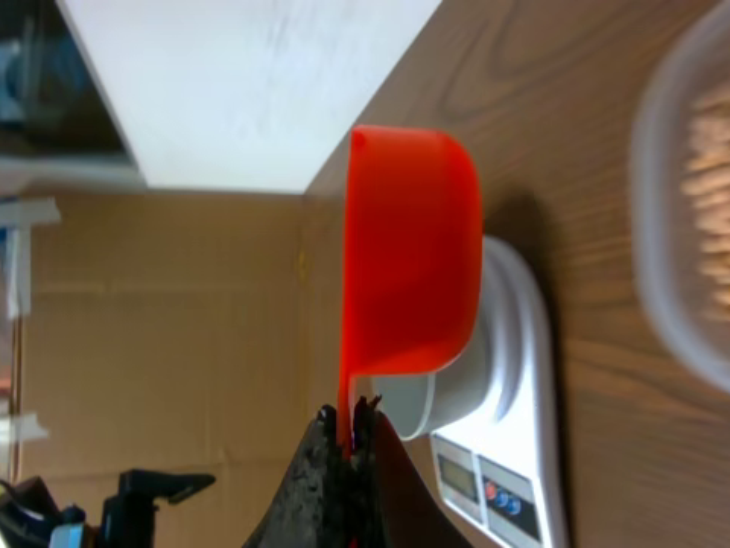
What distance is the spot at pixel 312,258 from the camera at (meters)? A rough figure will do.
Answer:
I'd estimate 1.06 m.
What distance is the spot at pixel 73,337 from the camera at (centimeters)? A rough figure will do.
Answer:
Roughly 100 cm.
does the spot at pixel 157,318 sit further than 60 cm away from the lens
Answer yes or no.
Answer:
Yes
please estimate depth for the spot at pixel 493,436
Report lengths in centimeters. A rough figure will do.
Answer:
Somewhere near 35 cm.
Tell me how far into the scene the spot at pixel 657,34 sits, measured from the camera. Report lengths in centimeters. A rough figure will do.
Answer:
25 cm, roughly.
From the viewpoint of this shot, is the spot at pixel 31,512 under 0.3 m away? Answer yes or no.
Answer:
No
